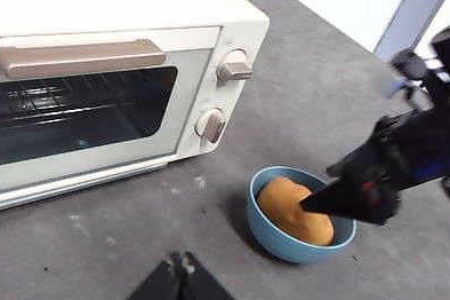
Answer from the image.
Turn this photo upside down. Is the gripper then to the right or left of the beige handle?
left
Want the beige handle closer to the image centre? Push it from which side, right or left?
left
